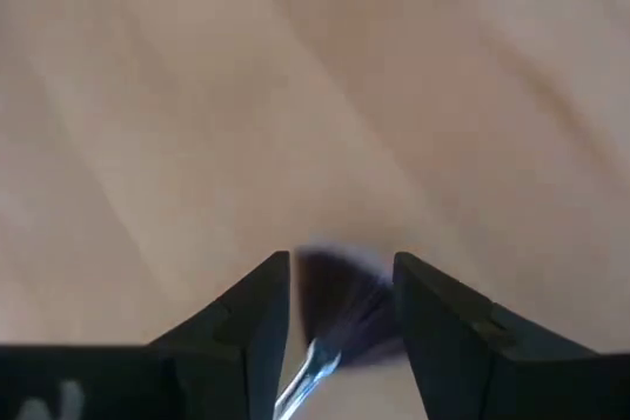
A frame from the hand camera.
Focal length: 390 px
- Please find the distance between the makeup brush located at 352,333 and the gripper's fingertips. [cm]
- 1.5 centimeters
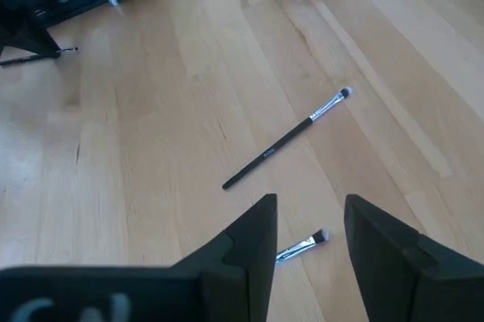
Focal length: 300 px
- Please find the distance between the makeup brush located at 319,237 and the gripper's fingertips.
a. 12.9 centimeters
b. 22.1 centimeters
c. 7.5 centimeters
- a. 12.9 centimeters
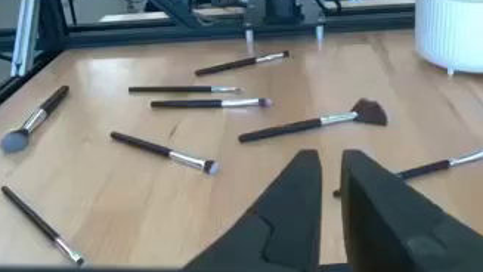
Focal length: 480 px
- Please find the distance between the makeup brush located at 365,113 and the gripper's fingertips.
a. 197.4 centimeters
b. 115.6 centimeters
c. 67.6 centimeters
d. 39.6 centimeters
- d. 39.6 centimeters
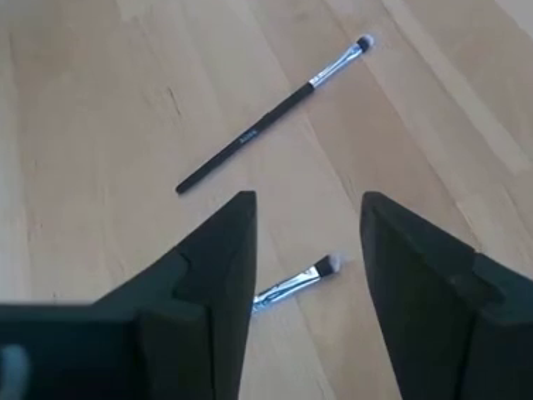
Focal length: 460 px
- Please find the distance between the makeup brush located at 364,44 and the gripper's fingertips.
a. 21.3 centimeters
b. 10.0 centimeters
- a. 21.3 centimeters
